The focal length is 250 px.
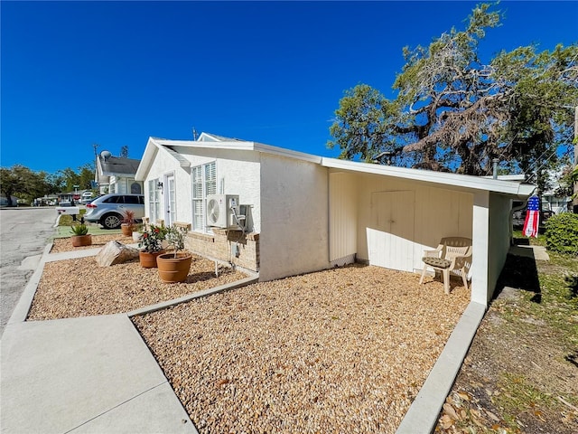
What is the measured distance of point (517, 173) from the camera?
12.6m

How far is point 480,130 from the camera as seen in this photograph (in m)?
10.9

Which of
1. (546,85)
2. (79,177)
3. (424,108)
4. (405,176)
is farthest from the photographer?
(79,177)

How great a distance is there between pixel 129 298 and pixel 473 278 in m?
5.87

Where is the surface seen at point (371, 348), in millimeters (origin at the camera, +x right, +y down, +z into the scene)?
(970, 1542, 2982)

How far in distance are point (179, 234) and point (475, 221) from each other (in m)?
5.86

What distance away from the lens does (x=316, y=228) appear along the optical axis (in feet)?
20.5

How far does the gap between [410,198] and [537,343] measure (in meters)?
3.62

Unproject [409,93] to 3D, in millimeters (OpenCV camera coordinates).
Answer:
(5956, -6090, 12555)

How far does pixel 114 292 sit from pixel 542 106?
1573 cm

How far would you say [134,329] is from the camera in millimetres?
3320

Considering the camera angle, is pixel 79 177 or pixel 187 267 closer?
pixel 187 267

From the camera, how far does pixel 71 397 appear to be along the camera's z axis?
7.07 feet

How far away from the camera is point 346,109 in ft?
47.5

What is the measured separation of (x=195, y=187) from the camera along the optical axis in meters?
7.46

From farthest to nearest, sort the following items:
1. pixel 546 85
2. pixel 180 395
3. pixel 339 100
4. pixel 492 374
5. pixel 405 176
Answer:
pixel 339 100
pixel 546 85
pixel 405 176
pixel 492 374
pixel 180 395

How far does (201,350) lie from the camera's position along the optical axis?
114 inches

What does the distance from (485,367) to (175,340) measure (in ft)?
11.6

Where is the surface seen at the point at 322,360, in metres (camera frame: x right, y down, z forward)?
(0.37, 1.55, 2.75)

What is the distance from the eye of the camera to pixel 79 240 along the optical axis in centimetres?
888

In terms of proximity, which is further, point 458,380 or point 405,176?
point 405,176

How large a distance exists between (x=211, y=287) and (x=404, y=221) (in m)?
4.76

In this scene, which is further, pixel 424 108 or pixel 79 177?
pixel 79 177
